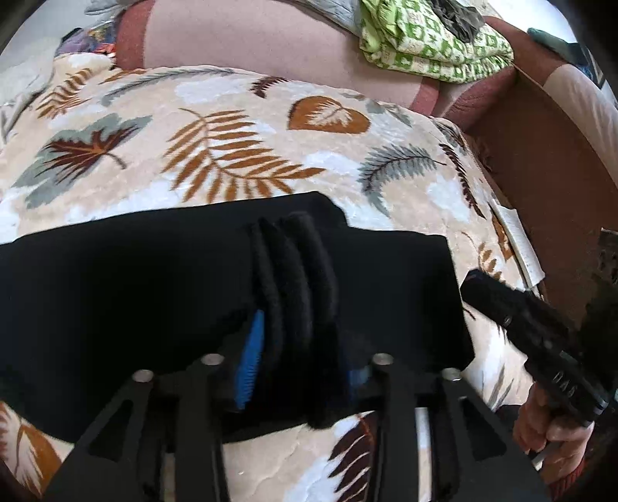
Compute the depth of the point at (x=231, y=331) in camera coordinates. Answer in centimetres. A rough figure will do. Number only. 11
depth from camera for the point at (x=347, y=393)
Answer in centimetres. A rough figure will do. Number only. 7
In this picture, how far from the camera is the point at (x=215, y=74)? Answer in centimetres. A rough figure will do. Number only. 29
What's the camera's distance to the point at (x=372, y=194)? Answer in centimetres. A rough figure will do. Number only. 24
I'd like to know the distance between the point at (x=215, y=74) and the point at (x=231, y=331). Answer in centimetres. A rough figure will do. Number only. 39
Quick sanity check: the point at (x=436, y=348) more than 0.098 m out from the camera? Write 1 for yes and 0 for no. 1
